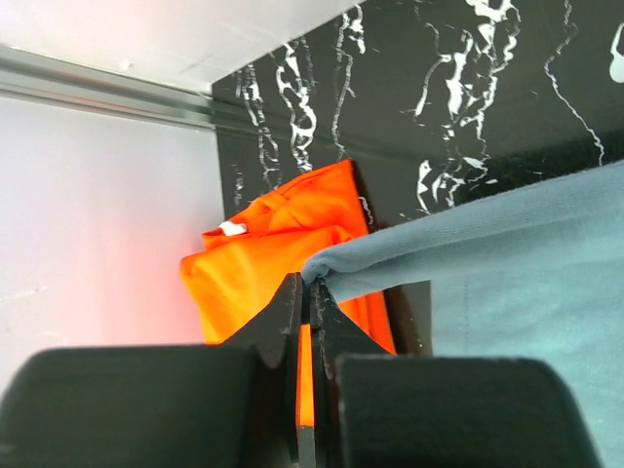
Between point [382, 293] and point [191, 205], which is further from where the shot was taken?
=> Point [191, 205]
Between point [100, 21] and point [539, 44], which is further from where the shot was taken?
=> Point [100, 21]
Between point [261, 150] and point [387, 183], which is further from where the shot was taken?
=> Point [261, 150]
Checking: how far is point [378, 64] from my camera right now?
=> 27.7 cm
Give the 3D distance separating point [382, 293] and point [191, 205].
=> 23.8 cm
